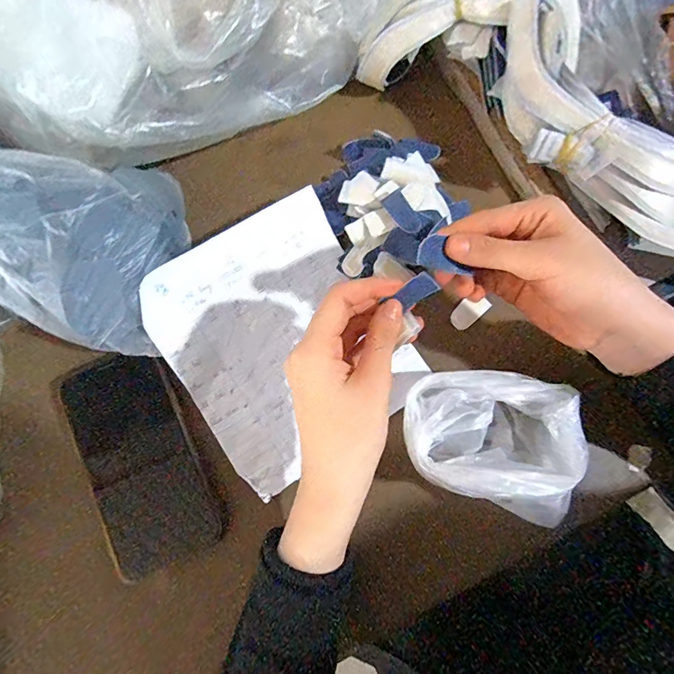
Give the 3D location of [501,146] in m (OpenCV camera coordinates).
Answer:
(0.146, -0.168, 0.373)

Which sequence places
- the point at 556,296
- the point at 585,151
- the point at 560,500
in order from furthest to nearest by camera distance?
the point at 585,151 → the point at 560,500 → the point at 556,296

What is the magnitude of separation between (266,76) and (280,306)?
19.1 cm

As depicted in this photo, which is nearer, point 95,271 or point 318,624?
point 95,271

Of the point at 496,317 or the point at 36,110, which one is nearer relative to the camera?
the point at 36,110

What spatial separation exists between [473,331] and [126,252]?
27.4 centimetres

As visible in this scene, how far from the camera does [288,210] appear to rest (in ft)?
1.148

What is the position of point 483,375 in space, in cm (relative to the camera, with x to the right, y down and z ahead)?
(11.0, 2.9, 31.5)

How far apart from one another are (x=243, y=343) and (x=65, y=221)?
146mm

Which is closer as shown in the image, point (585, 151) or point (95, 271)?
point (95, 271)

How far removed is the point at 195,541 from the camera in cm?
34.0

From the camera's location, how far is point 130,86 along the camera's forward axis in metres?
0.277

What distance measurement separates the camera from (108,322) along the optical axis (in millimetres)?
310

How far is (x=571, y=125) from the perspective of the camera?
32.0 cm

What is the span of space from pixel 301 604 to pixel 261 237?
0.992ft

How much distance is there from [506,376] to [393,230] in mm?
143

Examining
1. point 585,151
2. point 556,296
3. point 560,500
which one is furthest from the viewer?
point 585,151

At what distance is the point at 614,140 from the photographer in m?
0.318

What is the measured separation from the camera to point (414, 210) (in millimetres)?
342

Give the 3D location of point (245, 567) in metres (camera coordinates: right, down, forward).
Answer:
(-0.076, 0.191, 0.348)

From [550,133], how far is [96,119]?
322 mm

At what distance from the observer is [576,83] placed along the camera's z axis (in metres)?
0.315

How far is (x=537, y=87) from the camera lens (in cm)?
31.6
